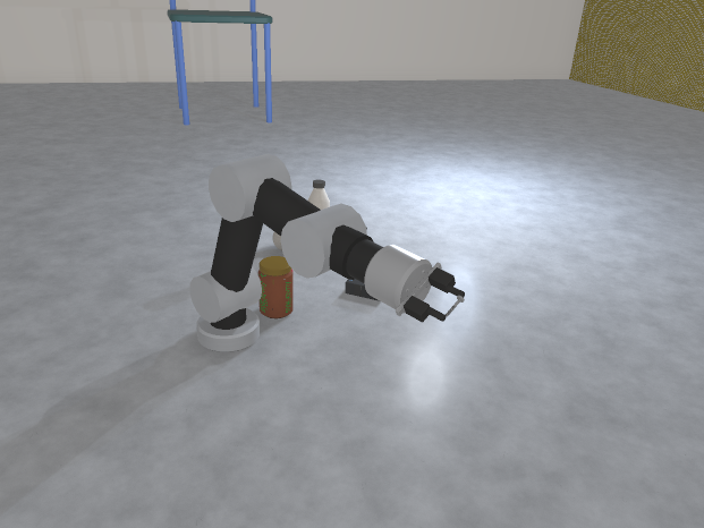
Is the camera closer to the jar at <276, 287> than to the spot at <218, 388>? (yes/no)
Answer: no
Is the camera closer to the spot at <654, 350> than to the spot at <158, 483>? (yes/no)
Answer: no
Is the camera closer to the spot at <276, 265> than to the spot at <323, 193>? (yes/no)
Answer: yes
